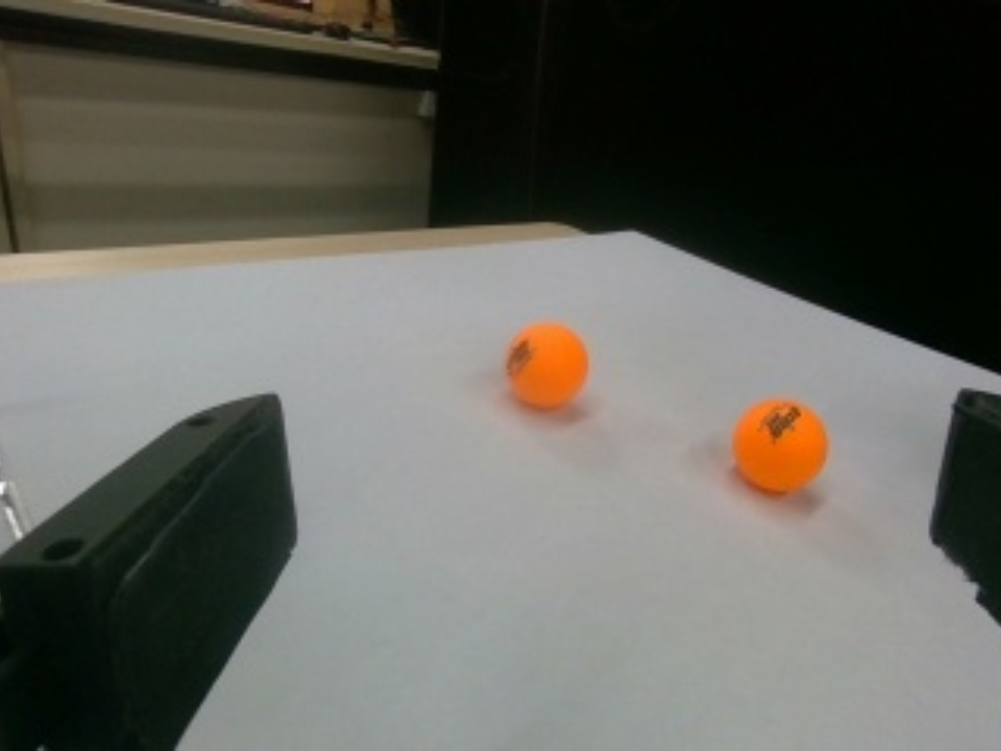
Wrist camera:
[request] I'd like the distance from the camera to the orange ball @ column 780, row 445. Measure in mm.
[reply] Around 278mm.
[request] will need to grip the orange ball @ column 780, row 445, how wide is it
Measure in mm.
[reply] Around 37mm.
